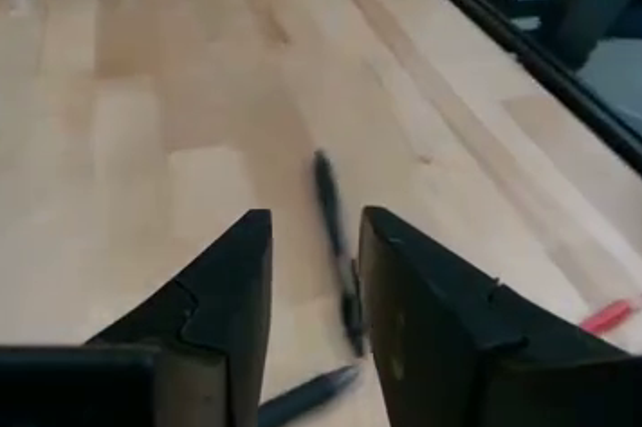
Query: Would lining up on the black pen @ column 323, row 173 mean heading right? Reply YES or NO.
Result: YES
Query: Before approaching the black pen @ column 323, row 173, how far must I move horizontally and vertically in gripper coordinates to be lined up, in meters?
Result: 0.025 meters right and 0.083 meters down
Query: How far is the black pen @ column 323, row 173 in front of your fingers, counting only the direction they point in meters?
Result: 0.219 meters
